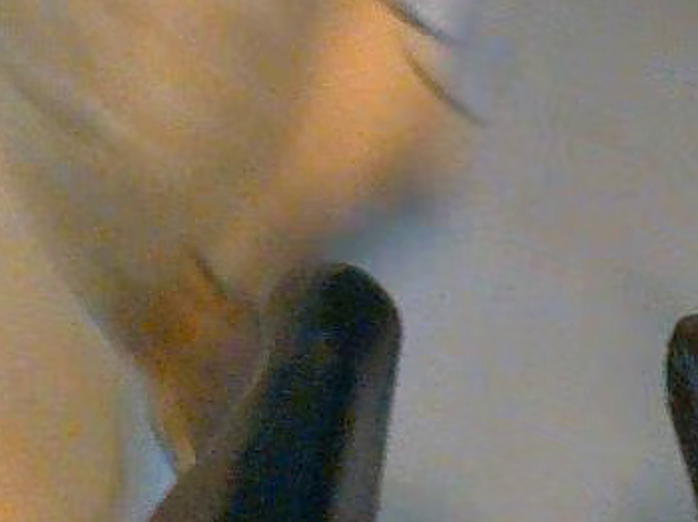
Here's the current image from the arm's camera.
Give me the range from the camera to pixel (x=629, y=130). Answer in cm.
78.2
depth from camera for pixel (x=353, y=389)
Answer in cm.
7.4
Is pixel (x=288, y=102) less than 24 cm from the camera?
No.
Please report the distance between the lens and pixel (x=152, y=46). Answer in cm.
30.4
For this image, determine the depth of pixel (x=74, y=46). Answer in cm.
26.3
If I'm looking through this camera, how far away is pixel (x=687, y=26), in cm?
82.2
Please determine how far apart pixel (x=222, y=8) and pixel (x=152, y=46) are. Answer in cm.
3.8
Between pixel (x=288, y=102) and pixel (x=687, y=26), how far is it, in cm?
57.2
